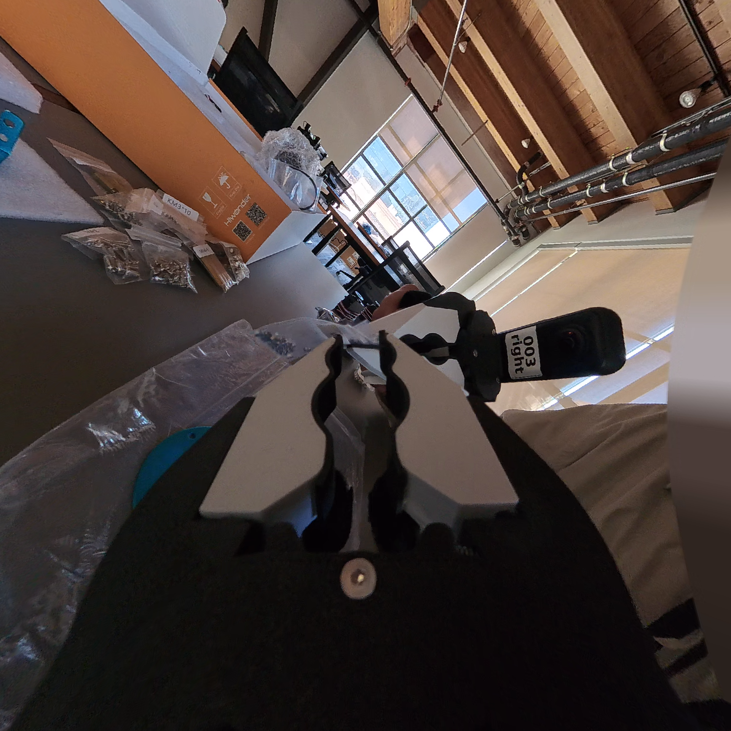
Please report the distance between the lens and the point at (x=371, y=301). -> 94.5 inches.
Depth of the point at (x=107, y=396) from the viewer? -> 5.7 inches.
Which is further off, the point at (x=167, y=610) or the point at (x=240, y=334)? -> The point at (x=240, y=334).
Let me know the depth of the point at (x=196, y=76). -> 19.8 inches.
I'd like the distance from the camera to the point at (x=702, y=682). -> 7.8 inches.
what is distance of the point at (x=170, y=212) to the camera -> 10.6 inches.
How long would a straight line from the point at (x=107, y=396) to the point at (x=167, y=610) be? -> 5.4 inches.
